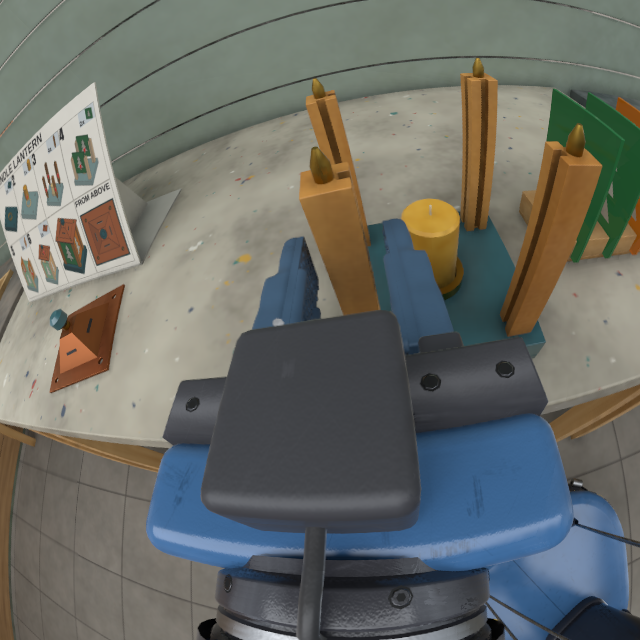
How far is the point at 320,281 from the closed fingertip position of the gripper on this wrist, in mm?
158

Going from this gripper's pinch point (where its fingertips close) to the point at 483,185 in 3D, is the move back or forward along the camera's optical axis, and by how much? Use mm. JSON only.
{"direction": "forward", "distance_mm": 66}

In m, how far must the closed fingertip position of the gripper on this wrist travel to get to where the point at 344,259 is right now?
0.017

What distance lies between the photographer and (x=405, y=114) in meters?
0.475

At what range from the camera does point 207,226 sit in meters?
0.425

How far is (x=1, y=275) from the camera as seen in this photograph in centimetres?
80.0

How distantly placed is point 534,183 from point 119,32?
812 mm

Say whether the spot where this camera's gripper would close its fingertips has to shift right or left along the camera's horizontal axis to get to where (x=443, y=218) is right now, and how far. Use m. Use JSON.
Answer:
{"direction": "right", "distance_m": 0.067}

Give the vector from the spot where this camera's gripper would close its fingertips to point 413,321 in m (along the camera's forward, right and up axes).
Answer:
(-0.060, 0.014, -0.034)

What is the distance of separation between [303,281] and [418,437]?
0.264 ft

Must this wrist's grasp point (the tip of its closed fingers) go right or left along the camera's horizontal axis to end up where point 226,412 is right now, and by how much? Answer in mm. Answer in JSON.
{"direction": "left", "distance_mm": 29}

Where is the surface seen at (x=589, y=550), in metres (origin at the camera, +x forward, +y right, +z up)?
(0.429, 0.658, -0.563)

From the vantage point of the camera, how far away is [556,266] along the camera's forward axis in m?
0.138

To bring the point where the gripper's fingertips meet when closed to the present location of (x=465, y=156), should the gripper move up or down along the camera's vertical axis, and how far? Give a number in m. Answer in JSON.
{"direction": "up", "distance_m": 0.095}

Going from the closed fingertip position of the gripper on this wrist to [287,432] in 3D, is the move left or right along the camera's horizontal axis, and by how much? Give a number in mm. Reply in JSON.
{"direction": "left", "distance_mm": 19}

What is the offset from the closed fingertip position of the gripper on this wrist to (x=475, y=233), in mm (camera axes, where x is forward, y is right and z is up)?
(104, 127, 45)

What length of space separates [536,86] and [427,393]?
2.751ft

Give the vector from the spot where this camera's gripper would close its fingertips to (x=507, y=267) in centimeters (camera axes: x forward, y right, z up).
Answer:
(7.7, 14.1, 1.0)

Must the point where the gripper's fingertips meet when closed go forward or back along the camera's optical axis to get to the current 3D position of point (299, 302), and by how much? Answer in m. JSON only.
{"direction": "back", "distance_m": 0.038}

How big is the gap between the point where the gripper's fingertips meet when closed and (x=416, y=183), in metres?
0.266
